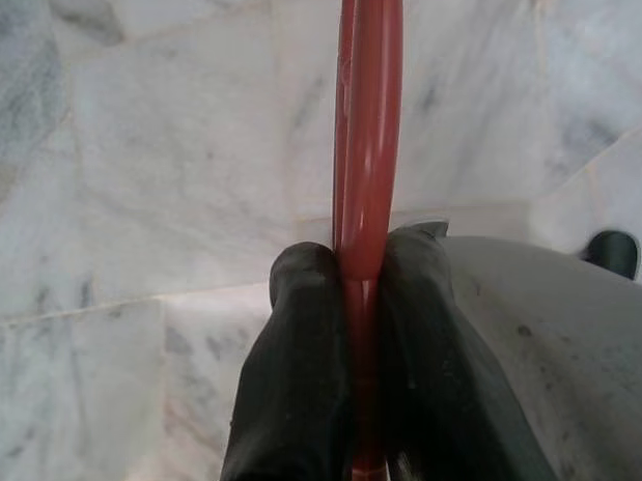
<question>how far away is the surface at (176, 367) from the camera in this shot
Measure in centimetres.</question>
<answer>Its depth is about 66.1 cm.</answer>
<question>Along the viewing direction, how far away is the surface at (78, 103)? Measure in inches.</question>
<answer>It's 24.9 in away.</answer>
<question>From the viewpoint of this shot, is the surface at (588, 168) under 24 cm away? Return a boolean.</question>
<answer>False</answer>
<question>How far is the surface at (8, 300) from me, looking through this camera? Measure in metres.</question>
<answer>0.690 m from the camera.</answer>
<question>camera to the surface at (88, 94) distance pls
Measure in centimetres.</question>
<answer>62.9 cm.</answer>
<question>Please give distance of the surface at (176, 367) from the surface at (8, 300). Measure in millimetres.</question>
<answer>I'd say 311 mm.</answer>
